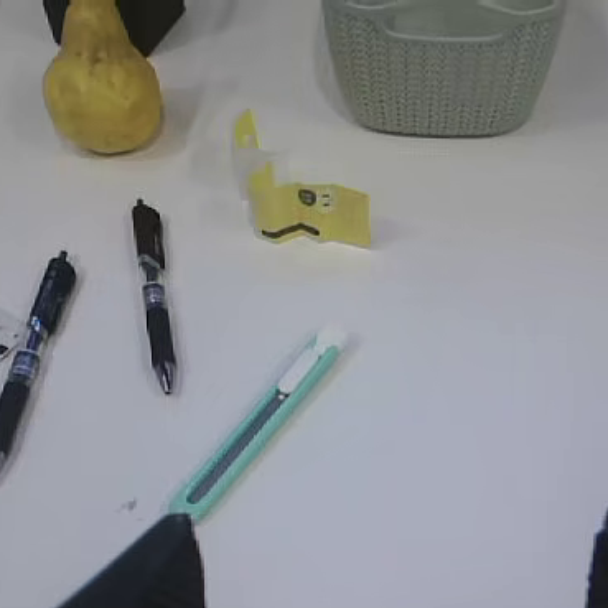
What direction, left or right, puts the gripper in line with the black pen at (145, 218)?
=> left
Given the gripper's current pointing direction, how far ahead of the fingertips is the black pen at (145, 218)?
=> about 36.9 cm
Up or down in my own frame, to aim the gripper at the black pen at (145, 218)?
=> down
